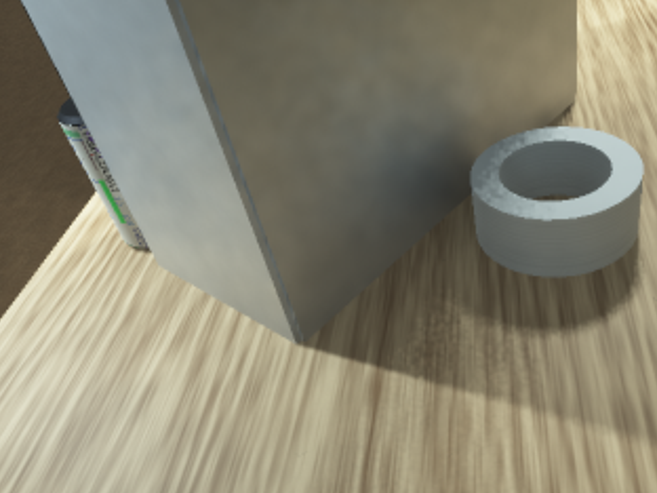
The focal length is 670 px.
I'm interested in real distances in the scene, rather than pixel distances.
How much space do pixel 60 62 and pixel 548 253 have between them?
0.332 m

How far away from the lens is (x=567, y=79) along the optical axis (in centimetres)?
58.5

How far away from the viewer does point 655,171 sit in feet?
1.629

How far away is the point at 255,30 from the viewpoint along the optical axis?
0.341 metres

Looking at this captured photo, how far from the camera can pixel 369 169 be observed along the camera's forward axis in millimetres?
433

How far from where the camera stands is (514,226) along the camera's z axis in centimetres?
42.2

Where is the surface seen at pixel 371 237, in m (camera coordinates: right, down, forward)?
(0.030, -0.006, 0.456)

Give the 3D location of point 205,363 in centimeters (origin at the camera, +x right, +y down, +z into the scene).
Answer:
(-8.0, 7.7, 44.7)

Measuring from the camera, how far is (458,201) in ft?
1.702

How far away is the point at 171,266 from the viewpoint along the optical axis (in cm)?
52.7

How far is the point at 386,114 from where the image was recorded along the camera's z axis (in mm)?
429

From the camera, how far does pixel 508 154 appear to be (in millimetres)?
473

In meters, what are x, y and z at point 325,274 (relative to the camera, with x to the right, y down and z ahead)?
(-0.001, 0.019, 0.434)
